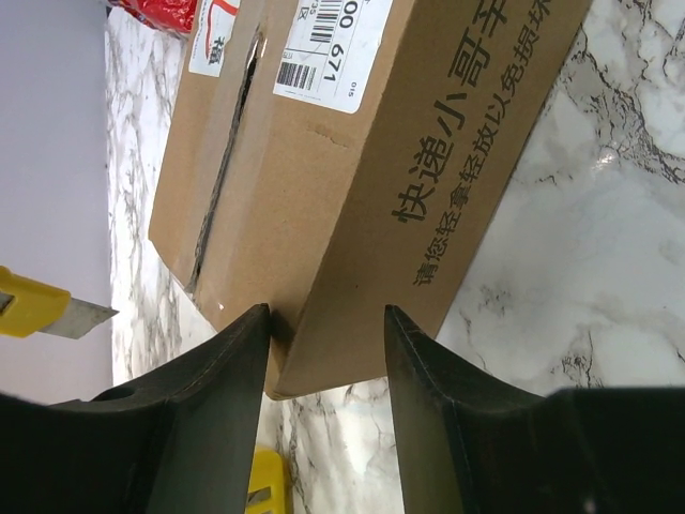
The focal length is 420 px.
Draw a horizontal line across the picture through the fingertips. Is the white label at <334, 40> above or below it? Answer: above
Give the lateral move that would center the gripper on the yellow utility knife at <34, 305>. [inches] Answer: left 4.1
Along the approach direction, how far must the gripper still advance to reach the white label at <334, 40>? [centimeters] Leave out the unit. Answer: 5.6
